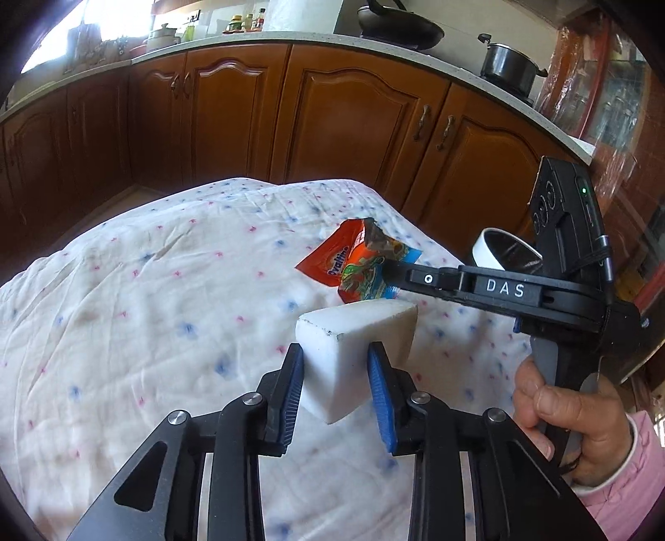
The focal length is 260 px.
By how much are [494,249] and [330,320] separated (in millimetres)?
379

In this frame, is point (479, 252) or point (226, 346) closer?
point (226, 346)

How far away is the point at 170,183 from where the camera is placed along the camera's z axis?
102.2cm

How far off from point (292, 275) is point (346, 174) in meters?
0.64

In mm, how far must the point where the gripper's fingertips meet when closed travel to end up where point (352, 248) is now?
81

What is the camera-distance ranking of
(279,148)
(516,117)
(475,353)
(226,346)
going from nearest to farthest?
(226,346) < (475,353) < (516,117) < (279,148)

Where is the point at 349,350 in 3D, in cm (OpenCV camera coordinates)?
(0.5, 2.7, 10.8)

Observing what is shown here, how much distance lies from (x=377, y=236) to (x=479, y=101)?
63.8 centimetres

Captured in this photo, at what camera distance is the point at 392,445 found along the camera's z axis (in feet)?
0.21

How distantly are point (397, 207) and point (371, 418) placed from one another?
72.4 cm

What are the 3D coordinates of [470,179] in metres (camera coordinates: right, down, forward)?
(0.380, -0.302, 0.635)

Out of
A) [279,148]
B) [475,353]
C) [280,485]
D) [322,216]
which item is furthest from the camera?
[279,148]

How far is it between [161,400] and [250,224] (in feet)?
0.64

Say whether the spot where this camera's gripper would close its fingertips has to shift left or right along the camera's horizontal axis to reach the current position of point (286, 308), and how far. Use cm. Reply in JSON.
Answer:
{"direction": "left", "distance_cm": 4.0}

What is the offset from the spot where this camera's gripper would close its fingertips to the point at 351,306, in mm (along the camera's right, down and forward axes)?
(8, -24, 6)

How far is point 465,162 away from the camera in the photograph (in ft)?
2.00

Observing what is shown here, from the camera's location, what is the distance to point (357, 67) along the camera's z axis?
526 millimetres

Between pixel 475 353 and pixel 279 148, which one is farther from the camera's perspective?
pixel 279 148

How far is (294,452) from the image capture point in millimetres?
129

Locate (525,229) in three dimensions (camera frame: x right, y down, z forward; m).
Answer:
(0.586, -0.177, 0.649)

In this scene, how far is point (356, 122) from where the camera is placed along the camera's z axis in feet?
2.11

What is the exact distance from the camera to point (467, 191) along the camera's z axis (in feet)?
2.17

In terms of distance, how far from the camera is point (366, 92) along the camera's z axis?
0.57 metres

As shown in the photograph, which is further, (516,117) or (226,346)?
(516,117)

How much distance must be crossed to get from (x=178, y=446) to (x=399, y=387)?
0.242 feet

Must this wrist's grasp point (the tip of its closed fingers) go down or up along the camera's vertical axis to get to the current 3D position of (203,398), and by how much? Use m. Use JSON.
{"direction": "down", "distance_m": 0.036}

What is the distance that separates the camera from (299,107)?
659mm
